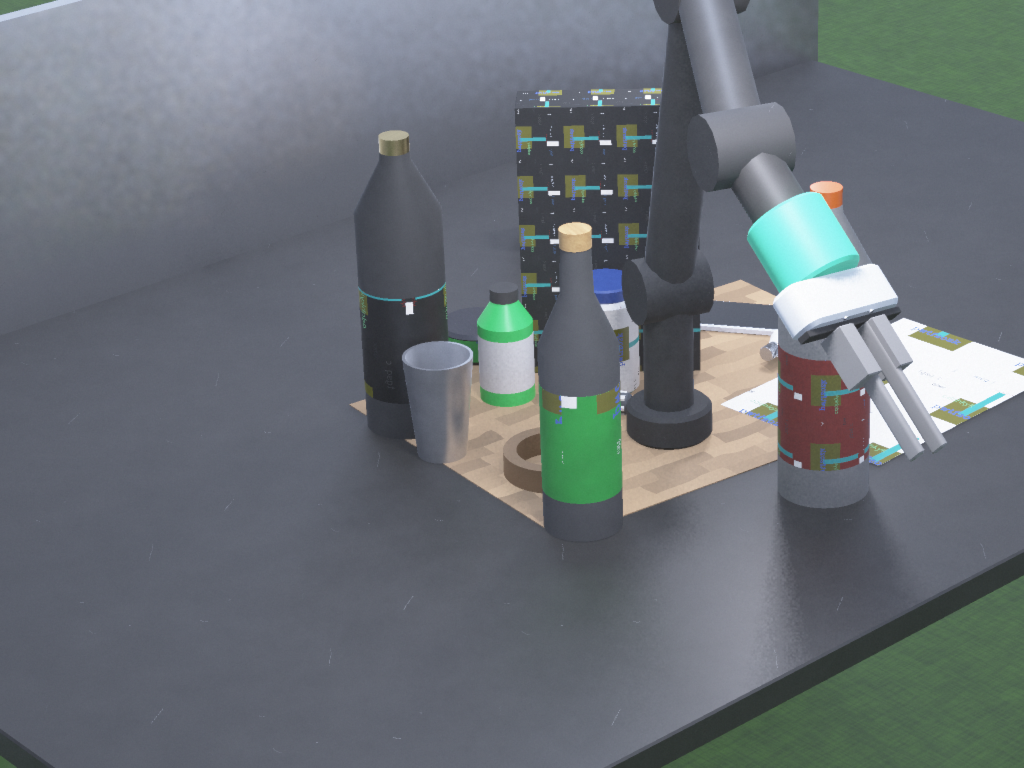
Let me know the depth of the bottle at pixel [506, 349].

2.88 m.

Let me know the depth of pixel [910, 434].

2.28 m.

Let me know the depth of the cup at pixel [439, 398].

2.76 m.

Let me know the depth of pixel [647, 150].

2.87 m.

